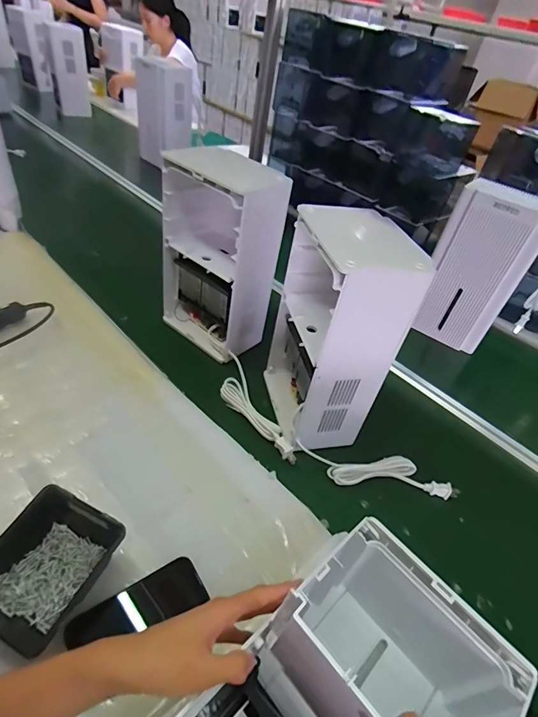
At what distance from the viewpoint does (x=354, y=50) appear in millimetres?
1497

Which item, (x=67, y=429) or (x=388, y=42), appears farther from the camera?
(x=388, y=42)

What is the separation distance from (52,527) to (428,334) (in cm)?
96.5

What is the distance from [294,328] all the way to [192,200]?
1.098 feet

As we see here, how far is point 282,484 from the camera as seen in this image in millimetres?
613

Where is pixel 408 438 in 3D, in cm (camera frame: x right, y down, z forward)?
(24.8, 14.2, 70.3)

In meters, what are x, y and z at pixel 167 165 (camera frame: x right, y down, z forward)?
(-0.180, -0.342, 0.700)

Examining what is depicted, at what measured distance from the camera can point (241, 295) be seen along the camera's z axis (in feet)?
2.481

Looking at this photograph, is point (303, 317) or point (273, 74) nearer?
point (303, 317)

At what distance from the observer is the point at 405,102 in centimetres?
123.3

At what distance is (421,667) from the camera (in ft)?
1.520

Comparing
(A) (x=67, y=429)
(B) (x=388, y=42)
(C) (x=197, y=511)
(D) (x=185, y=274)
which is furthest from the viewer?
(B) (x=388, y=42)

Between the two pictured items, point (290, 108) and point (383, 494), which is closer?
point (383, 494)

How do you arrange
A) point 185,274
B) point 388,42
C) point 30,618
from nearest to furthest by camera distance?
1. point 30,618
2. point 185,274
3. point 388,42

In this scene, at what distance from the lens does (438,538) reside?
0.656m

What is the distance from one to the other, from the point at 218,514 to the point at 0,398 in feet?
1.377

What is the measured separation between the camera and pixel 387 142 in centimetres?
134.2

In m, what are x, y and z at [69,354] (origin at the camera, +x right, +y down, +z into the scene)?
(-0.390, -0.007, 0.774)

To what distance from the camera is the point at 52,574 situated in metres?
0.476

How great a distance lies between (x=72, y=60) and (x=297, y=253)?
2.282 meters

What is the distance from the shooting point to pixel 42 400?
686mm

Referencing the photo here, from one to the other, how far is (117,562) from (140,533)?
44 mm

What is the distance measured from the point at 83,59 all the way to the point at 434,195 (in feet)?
6.763
